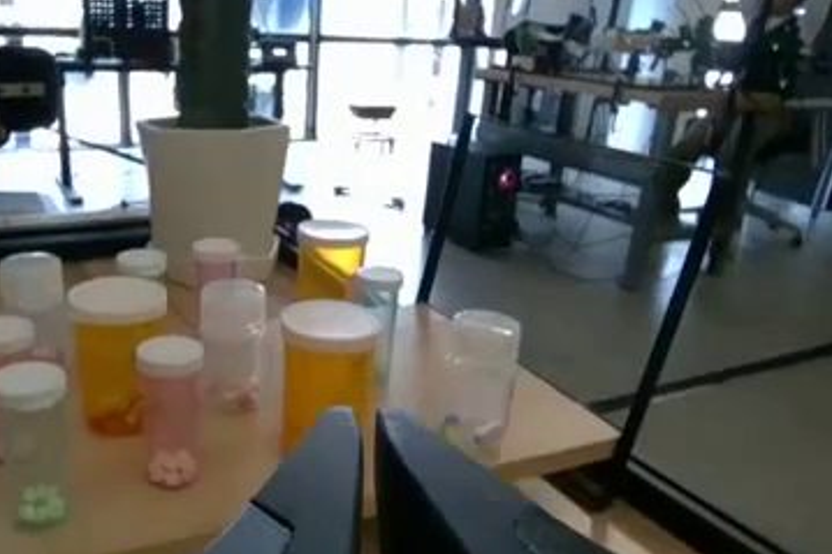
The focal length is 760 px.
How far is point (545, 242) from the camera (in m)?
3.408
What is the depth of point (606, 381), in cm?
218.9
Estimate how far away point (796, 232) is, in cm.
357.8
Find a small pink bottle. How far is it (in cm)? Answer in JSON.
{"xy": [168, 355], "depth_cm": 32.1}
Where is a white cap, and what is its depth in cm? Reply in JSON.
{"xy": [327, 325], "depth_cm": 32.8}
